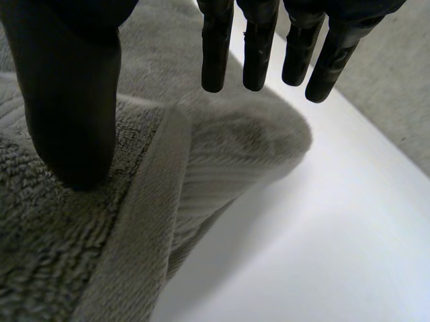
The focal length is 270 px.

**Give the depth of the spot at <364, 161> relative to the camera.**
40 cm.

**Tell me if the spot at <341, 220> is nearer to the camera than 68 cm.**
Yes.

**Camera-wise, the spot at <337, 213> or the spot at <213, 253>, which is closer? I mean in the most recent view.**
The spot at <213, 253>.

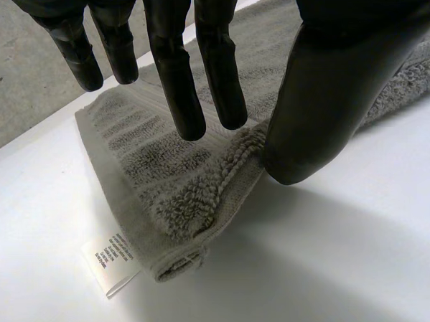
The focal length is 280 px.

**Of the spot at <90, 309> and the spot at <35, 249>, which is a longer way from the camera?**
The spot at <35, 249>.

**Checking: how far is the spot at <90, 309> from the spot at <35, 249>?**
7 cm.

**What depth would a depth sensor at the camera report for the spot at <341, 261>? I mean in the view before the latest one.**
27 cm.

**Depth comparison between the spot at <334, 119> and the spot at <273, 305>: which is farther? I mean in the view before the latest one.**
The spot at <334, 119>.

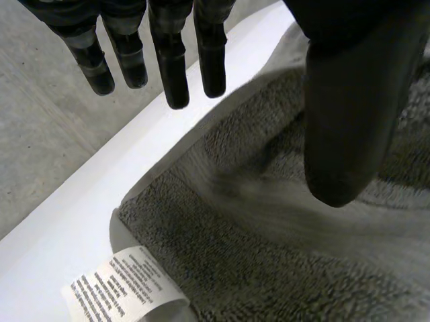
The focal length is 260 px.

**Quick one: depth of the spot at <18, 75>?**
47 cm.

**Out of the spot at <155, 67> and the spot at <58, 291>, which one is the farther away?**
The spot at <155, 67>.

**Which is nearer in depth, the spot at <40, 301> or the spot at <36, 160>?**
The spot at <40, 301>.

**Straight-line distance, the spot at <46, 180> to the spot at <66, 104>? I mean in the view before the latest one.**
40 cm.

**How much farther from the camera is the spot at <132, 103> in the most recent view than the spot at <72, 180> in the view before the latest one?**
38 cm.

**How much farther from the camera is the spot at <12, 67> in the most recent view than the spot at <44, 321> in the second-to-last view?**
33 cm.

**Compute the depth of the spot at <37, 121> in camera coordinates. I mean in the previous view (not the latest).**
57 cm.

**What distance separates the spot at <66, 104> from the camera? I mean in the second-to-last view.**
60 cm.

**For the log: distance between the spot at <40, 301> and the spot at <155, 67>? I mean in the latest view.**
56 cm.

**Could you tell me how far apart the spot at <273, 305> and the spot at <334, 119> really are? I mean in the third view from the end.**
33 cm.

